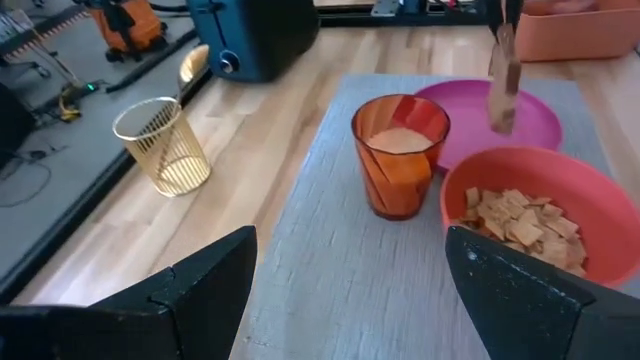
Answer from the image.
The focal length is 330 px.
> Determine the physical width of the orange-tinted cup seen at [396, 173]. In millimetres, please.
around 77mm
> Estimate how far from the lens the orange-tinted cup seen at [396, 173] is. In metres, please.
around 0.291m
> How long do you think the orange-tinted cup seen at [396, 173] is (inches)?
around 4.9in
